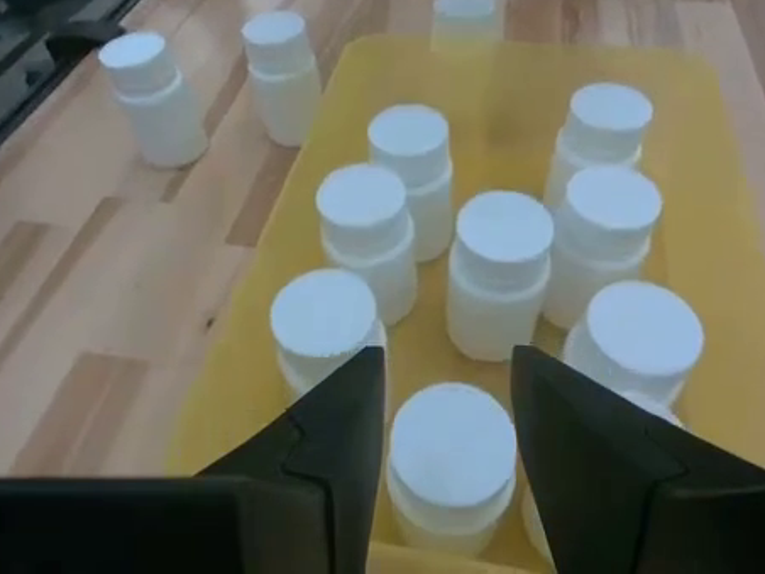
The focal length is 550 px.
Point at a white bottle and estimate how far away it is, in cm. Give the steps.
Location: (151, 90)
Edges: (128, 112), (186, 85)
Span in pixels = √((186 − 128)² + (112 − 85)²) = 64 px
True span ≈ 3.5 cm
Depth = focal length × true span / span in pixels = 550 × 3.5 / 64 = 30.1 cm
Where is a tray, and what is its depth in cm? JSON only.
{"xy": [501, 88], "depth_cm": 30.8}
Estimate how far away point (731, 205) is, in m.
0.217
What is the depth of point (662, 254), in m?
0.278
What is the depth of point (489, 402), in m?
0.161
